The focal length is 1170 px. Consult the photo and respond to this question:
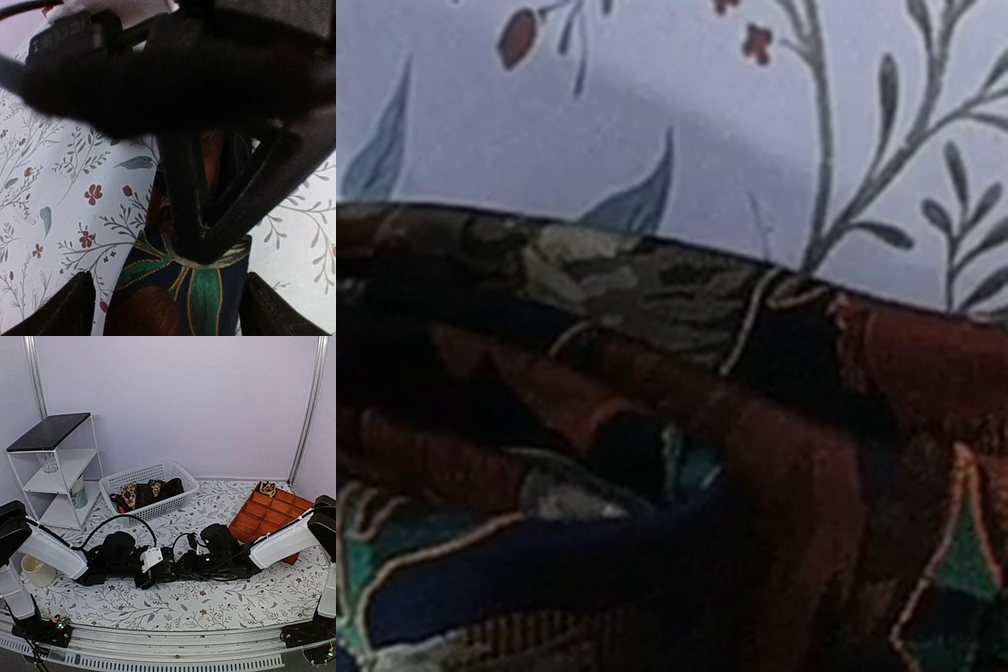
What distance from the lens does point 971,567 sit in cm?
8.7

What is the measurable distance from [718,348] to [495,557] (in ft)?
0.096

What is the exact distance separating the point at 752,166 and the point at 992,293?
0.093 ft

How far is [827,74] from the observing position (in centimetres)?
10.7

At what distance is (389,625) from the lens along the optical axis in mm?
89

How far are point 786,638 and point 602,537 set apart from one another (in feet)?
0.068

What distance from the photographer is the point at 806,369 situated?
0.100m

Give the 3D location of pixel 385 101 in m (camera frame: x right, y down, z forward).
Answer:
(-0.040, -0.032, 0.156)

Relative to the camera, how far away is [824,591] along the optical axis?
0.095 m

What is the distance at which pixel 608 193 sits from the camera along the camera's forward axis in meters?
0.129

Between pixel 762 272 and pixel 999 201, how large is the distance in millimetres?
23

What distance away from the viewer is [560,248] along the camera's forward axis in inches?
4.55

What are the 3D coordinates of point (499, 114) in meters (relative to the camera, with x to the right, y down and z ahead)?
(-0.021, -0.027, 0.140)

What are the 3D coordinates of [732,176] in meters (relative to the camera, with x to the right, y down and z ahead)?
(0.006, -0.016, 0.117)

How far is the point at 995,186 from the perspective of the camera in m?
0.097

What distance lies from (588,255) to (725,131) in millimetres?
19

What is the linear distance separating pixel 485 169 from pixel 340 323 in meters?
0.041

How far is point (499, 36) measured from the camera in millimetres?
138
